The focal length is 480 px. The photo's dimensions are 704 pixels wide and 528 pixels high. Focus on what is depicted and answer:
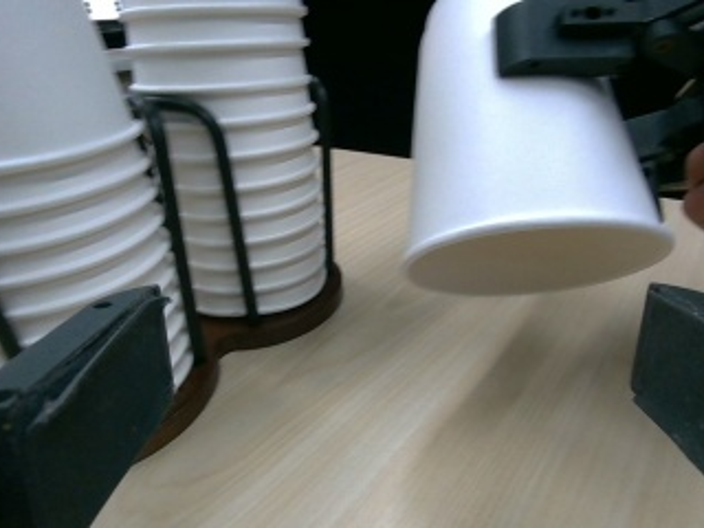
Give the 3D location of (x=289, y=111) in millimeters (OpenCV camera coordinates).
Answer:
(-30, -73, 227)

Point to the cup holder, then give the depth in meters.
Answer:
(229,320), 0.259 meters

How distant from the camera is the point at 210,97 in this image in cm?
20.8

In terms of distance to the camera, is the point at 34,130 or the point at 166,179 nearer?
the point at 34,130

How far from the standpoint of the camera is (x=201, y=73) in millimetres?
203

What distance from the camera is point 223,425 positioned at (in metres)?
0.209

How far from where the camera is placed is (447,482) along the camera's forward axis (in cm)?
17.8

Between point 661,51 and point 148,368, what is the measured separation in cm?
16.1

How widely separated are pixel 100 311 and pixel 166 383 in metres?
0.019

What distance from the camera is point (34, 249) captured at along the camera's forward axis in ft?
0.505

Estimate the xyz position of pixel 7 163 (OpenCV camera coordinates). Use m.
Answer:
(-0.103, -0.030, 0.143)

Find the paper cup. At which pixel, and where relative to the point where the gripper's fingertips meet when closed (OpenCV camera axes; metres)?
[529,155], offset (0.039, -0.039, 0.027)

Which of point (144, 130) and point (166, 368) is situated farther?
point (144, 130)

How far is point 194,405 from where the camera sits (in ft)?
0.696

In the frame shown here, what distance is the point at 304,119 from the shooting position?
239 millimetres

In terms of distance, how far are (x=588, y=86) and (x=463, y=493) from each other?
14.7 centimetres

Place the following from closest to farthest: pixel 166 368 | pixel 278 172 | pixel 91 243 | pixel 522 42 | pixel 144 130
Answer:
pixel 166 368 < pixel 522 42 < pixel 91 243 < pixel 144 130 < pixel 278 172

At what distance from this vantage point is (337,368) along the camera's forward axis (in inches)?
9.44

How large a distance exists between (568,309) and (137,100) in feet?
0.810
